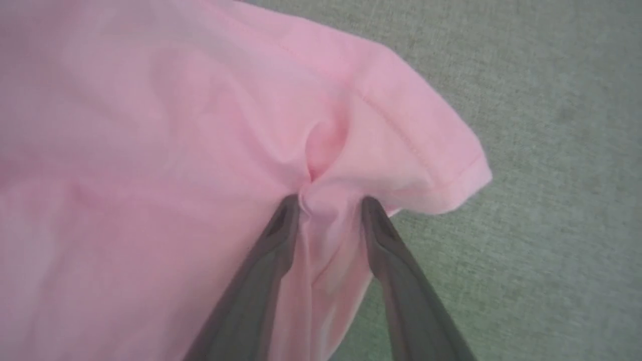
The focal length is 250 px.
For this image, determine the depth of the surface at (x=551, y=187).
Roughly 10.0cm

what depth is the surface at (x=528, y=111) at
Roughly 10.3cm

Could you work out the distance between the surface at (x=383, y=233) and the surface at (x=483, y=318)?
Roughly 5.7cm

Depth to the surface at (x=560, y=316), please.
Roughly 9.5cm

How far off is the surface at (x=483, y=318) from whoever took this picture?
Roughly 9.5cm

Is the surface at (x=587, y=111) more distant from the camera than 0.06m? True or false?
True

